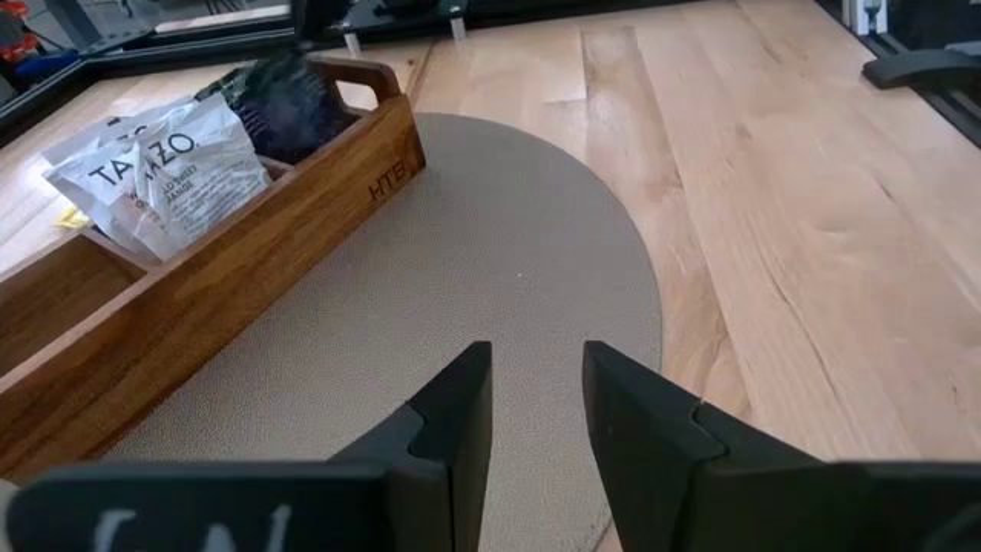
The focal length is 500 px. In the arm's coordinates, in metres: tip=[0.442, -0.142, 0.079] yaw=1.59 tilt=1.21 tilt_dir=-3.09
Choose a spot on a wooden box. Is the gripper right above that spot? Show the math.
Wooden box: pixel (117, 324)
Going straight down, the gripper lands at: (553, 518)
Error right in the picture ≈ -0.161 m
Error up in the picture ≈ 0.063 m
Picture right, in the arm's axes = (cos(yaw), sin(yaw)) = (cos(1.59), sin(1.59)) = (-0.019, 1.000)
Picture up, in the arm's axes = (-sin(yaw), cos(yaw)) = (-1.000, -0.019)
Move = error right * picture right + error up * picture up = -0.161 * (-0.019, 1.000) + 0.063 * (-1.000, -0.019) = (-0.060, -0.162) m
New position = tip + move = (0.442, -0.142) + (-0.060, -0.162) = (0.382, -0.304) m
Distance to move = sqrt((-0.060)^2 + (-0.162)^2) = 0.173 m
Lined up (within 0.02 m)? 0.173 >= 0.02, so no
